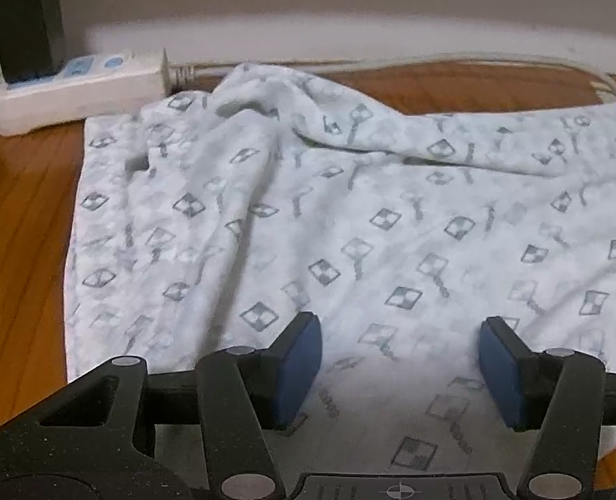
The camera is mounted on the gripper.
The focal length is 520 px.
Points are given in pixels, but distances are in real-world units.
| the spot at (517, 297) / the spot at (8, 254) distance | 211 mm. |
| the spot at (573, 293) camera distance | 153 mm. |
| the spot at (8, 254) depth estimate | 212 mm. |
